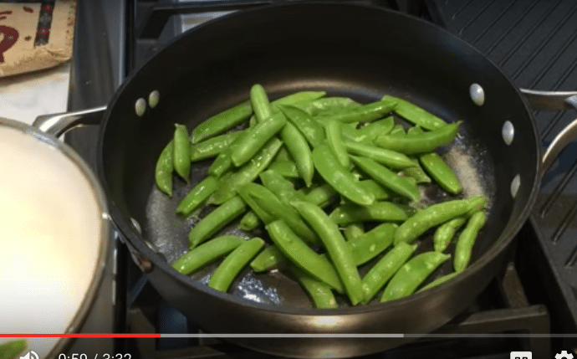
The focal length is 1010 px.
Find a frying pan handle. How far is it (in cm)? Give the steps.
Pixel: (68, 120)
Opposite edges: (32, 125), (104, 113)
Size in pixels = sqrt((104 - 32)**2 + (125 - 113)**2) = 73 px
Actual size ~ 5.0 cm
Depth = focal length * actual size / size in pixels = 1010 * 5.0 / 73 = 69.2 cm
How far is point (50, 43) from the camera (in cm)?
81.2
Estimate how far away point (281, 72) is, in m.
0.86
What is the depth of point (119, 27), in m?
0.86
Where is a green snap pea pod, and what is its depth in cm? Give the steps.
Pixel: (334, 248)
Opposite edges: (307, 202), (362, 299)
Size in pixels = sqrt((362 - 307)**2 + (299 - 202)**2) = 112 px
Actual size ~ 7.5 cm
Depth = focal length * actual size / size in pixels = 1010 * 7.5 / 112 = 67.6 cm
